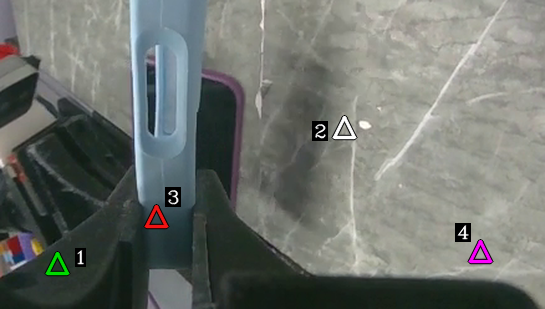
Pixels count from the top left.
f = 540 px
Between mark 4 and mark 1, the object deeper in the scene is mark 4.
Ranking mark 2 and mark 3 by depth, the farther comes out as mark 2.
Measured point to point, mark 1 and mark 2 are 259 mm apart.
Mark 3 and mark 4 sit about 220 mm from each other.
